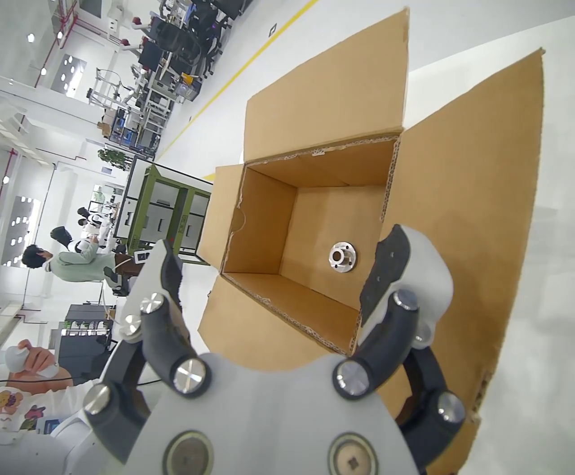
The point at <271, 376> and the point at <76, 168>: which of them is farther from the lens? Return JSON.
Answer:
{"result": "point at <76, 168>"}
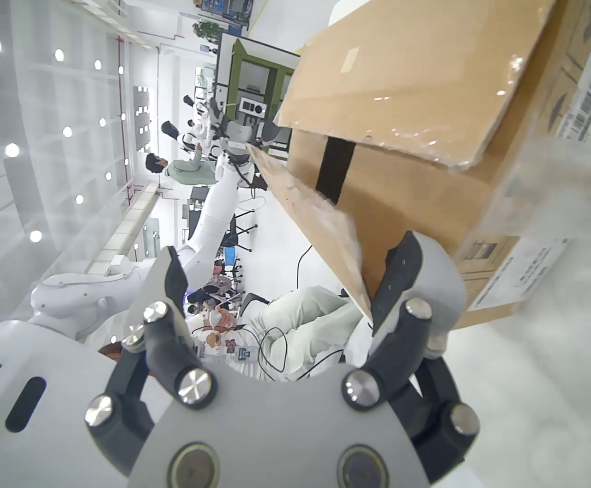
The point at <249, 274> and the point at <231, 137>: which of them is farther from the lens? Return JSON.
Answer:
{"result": "point at <249, 274>"}
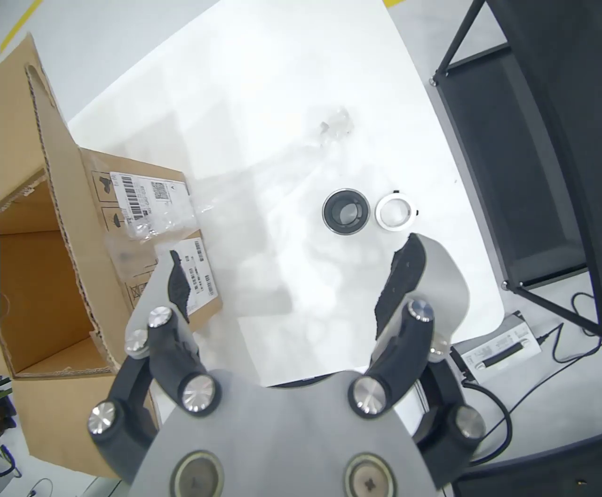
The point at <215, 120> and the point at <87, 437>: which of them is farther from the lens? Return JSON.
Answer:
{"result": "point at <215, 120>"}
